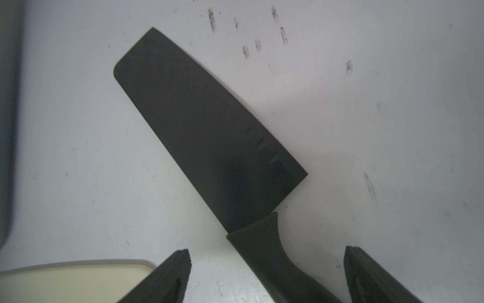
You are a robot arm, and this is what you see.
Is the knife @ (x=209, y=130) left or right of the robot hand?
Hmm, left.

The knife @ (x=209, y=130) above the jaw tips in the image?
Yes.

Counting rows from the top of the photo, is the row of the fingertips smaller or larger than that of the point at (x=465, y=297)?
The row number is smaller for the fingertips.

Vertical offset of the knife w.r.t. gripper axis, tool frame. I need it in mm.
Just 44 millimetres up.

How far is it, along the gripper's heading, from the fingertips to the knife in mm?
Around 61 millimetres to go.

